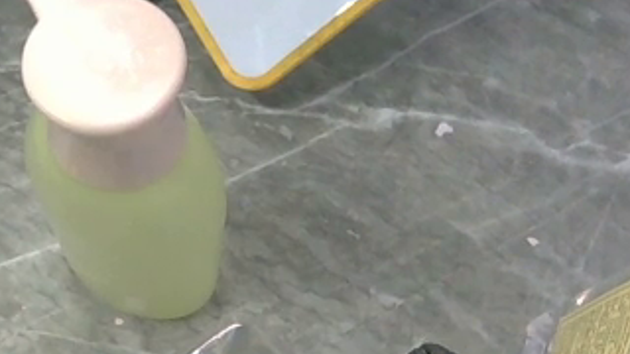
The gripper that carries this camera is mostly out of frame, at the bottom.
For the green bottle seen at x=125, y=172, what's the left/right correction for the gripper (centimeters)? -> 2.2 centimeters to the left.
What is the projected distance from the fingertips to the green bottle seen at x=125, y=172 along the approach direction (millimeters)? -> 97 millimeters or so.
